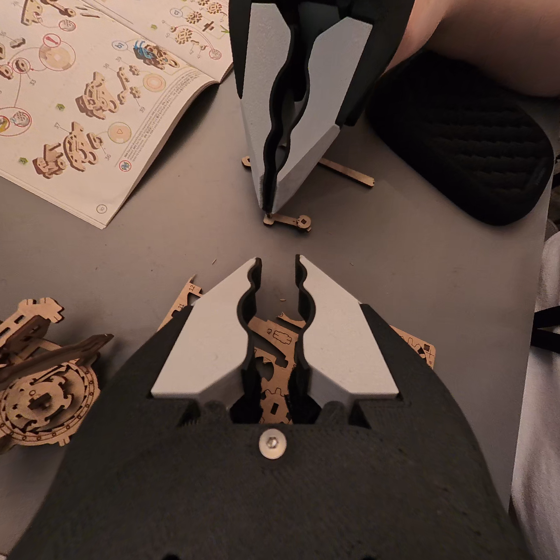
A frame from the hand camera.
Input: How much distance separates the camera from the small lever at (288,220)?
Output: 17.7 cm
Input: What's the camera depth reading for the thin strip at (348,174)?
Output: 19.7 cm
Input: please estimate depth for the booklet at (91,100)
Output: 16.1 cm
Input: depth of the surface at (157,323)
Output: 15.1 cm
